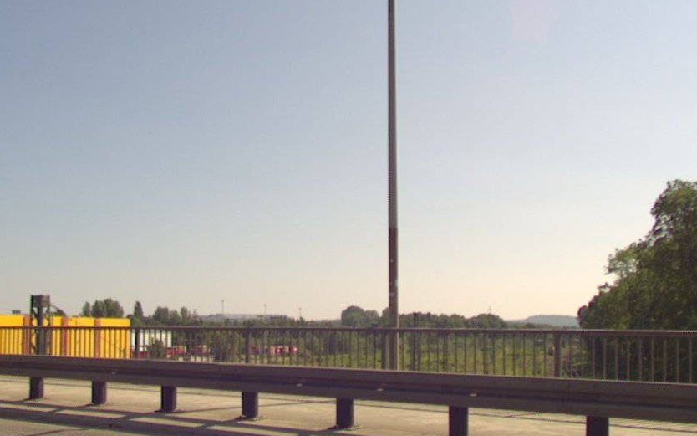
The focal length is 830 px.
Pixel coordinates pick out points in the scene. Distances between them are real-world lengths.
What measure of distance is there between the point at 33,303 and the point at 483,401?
1608 centimetres

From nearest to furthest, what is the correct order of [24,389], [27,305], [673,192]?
[24,389] < [27,305] < [673,192]

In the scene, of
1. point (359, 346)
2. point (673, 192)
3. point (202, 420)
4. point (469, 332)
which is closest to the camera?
point (202, 420)

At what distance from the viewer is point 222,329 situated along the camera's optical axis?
13295mm

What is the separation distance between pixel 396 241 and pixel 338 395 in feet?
13.1

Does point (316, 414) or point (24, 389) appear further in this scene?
point (24, 389)

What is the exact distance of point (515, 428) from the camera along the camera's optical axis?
8879mm

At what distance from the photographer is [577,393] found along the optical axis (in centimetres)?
719

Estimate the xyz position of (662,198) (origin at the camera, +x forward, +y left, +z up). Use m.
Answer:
(82.65, -29.80, 1.60)

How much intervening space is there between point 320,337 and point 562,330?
360 cm

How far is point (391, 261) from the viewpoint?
12.1m

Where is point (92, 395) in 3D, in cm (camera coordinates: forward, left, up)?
(1271, 405, -271)

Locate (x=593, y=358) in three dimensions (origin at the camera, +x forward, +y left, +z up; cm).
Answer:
(1006, -290, -163)

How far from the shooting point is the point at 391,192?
482 inches

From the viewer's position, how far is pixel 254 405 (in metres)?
9.38

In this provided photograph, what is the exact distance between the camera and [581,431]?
8.70 metres

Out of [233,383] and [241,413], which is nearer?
[233,383]

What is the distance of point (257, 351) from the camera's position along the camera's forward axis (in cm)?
1286

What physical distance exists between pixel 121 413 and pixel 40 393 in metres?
2.10

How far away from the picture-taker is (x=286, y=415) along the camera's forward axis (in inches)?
389

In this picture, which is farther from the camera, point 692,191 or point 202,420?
point 692,191

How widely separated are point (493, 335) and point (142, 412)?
182 inches

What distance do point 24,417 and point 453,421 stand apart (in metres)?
5.48
